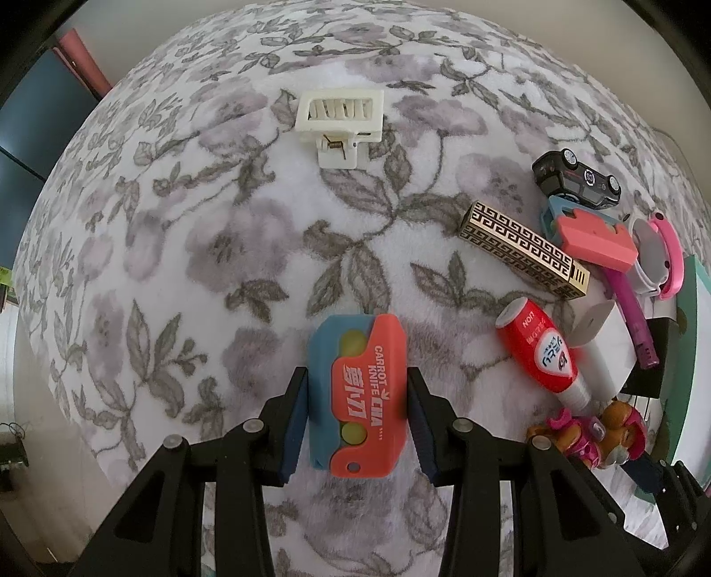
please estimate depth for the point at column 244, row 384 about 12.9 centimetres
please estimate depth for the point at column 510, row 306 about 12.3 centimetres
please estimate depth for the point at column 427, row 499 about 11.3 centimetres
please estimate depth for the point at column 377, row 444 about 9.8 centimetres
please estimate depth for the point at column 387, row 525 about 11.1 centimetres
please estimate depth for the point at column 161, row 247 about 14.7 centimetres
